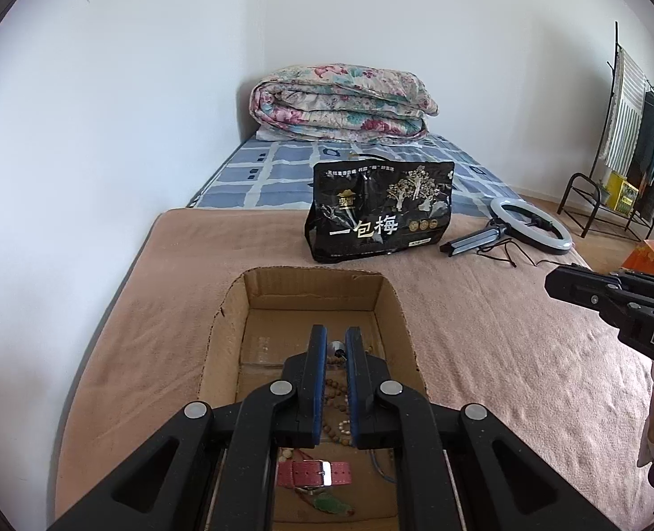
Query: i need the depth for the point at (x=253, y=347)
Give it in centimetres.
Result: 28.0cm
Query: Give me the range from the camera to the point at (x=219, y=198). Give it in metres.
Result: 0.592m
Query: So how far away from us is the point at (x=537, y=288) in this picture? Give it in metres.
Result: 0.386m
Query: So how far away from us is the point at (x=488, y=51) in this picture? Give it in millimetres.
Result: 1046mm
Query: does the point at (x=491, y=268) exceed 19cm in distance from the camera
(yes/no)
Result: yes
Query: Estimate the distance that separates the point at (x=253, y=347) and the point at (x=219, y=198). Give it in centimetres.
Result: 42.9cm
